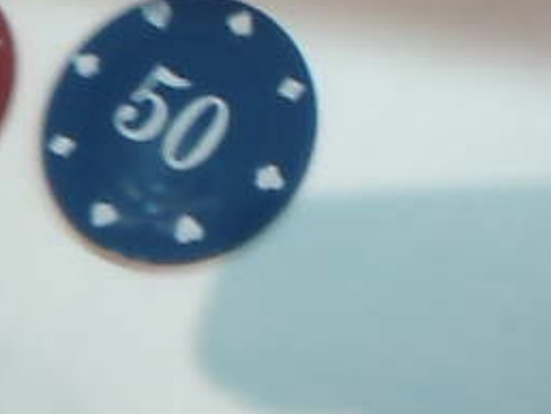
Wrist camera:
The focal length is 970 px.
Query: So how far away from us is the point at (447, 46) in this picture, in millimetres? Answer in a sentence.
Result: The point at (447, 46) is at a depth of 127 millimetres.
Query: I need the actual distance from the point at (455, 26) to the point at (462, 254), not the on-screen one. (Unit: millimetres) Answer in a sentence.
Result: The point at (455, 26) and the point at (462, 254) are 29 millimetres apart.
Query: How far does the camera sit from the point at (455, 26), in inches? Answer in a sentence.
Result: From the lens, the point at (455, 26) is about 5 inches away.
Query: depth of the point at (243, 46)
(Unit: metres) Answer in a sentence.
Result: The estimated depth of the point at (243, 46) from the camera is 0.13 metres.
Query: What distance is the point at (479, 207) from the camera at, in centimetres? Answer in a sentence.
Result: The point at (479, 207) lies at roughly 12 centimetres from the camera.
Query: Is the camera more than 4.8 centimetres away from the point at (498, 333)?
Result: Yep.
